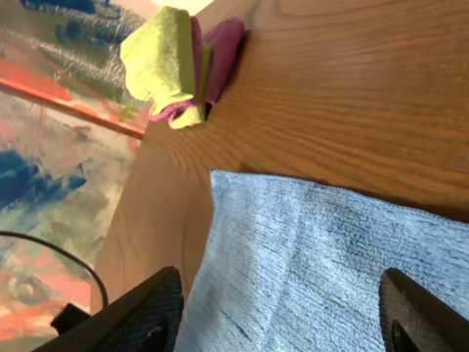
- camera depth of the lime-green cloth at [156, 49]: 15.8 inches
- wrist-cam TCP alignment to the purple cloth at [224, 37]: Left: 3.1 inches / up: 2.4 inches
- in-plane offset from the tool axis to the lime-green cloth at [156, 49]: Left: 6.2 inches / up: 1.9 inches
